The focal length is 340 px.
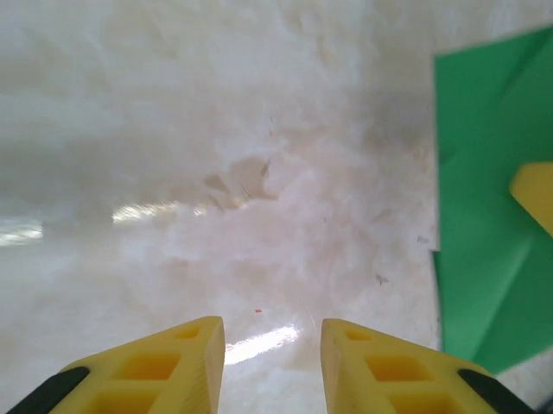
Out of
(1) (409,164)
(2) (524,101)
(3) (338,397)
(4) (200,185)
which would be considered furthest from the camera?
(1) (409,164)

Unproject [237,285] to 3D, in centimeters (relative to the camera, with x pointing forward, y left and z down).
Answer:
(19.2, 1.9, 4.3)

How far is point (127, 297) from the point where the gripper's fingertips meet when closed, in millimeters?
99

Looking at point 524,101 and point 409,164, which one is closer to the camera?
point 524,101

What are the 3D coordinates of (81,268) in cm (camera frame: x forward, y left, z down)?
(15.3, 8.6, 2.7)

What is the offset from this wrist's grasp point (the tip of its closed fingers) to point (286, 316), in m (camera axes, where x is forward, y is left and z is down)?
(0.114, -0.009, 0.031)

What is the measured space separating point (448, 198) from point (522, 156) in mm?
32

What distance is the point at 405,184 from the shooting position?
0.260 meters

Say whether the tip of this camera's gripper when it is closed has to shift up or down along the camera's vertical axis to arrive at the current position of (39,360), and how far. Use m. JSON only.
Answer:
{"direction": "down", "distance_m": 0.031}

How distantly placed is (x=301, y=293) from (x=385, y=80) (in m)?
0.166

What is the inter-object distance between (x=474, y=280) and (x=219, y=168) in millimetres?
137

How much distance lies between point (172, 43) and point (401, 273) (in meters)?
0.218

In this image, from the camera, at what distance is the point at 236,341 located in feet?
0.628

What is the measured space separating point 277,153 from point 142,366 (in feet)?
0.497

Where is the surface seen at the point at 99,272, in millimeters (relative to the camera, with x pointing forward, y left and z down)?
(157, 80, 29)

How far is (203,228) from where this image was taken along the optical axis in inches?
7.15

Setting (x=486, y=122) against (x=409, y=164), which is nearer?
(x=486, y=122)

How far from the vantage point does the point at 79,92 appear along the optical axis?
15.2 centimetres

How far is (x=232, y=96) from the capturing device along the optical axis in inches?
7.45

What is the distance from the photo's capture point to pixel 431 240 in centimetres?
27.6

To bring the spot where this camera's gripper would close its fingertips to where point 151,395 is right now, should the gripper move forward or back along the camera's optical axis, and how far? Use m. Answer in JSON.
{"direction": "back", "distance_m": 0.036}

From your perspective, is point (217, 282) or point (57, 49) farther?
point (217, 282)

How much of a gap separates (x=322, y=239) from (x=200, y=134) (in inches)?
3.99

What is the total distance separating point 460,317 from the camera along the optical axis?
0.517ft

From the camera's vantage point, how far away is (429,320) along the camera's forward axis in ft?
0.902

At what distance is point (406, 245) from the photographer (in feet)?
0.856

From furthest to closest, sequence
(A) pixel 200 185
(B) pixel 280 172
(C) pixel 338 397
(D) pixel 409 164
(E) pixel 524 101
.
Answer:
(D) pixel 409 164 → (B) pixel 280 172 → (A) pixel 200 185 → (E) pixel 524 101 → (C) pixel 338 397
